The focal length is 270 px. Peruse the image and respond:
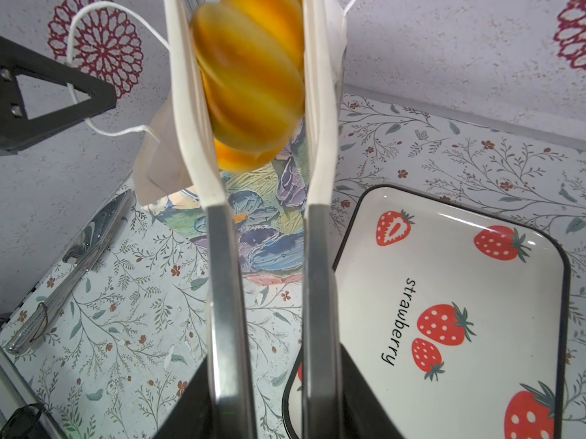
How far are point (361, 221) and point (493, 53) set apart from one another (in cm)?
32.4

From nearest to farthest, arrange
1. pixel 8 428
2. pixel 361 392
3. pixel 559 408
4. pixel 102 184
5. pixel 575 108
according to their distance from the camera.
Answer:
pixel 361 392, pixel 559 408, pixel 8 428, pixel 575 108, pixel 102 184

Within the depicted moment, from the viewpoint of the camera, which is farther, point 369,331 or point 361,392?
point 369,331

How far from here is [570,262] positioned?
368 millimetres

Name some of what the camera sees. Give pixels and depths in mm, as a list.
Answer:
- strawberry tray (509, 328): 345 mm

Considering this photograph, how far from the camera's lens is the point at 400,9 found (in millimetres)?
428

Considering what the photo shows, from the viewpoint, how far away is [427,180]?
1.462 feet

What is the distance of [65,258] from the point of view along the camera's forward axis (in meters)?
0.46

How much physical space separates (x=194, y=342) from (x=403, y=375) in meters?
0.29

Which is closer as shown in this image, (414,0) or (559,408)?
(559,408)

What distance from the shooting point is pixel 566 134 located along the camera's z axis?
1.507 ft

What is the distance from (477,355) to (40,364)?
633mm

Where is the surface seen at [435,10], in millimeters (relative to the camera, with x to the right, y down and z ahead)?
(220, -306, 410)

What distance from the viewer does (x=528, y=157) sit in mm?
436

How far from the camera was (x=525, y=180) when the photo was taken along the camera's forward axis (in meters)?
0.42

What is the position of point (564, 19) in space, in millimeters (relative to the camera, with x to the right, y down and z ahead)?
(357, -249, 357)

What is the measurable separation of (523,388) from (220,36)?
0.43 metres

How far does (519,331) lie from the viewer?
1.124ft
